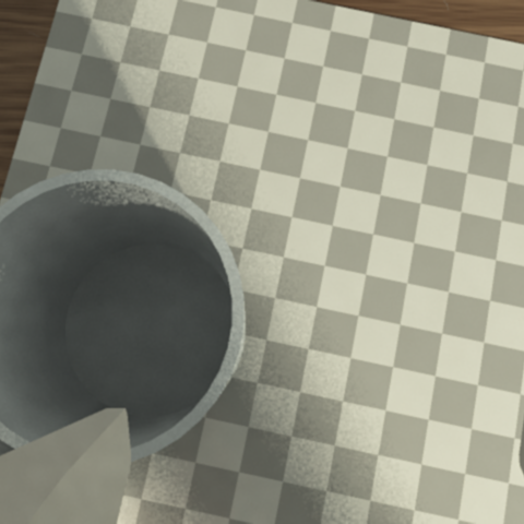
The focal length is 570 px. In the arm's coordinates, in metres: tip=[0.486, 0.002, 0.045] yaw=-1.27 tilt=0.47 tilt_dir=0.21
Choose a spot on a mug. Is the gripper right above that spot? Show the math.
Mug: pixel (86, 313)
Going straight down, the gripper lands at: (285, 393)
Gap right in the image ≈ -0.079 m
Gap up in the image ≈ 0.032 m
Image right, in the arm's axes = (cos(yaw), sin(yaw)) = (cos(-1.27), sin(-1.27)) = (0.296, -0.955)
Image up, in the arm's axes = (-sin(yaw), cos(yaw)) = (0.955, 0.296)
Move = gap right * image right + gap up * image up = -0.079 * (0.296, -0.955) + 0.032 * (0.955, 0.296) = (0.007, 0.085) m
Target = tip + move = (0.486, 0.002) + (0.007, 0.085) = (0.493, 0.087) m
Length of the move = sqrt(0.007^2 + 0.085^2) = 0.085 m
Lined up (within 0.02 m)? 0.085 >= 0.02, so no
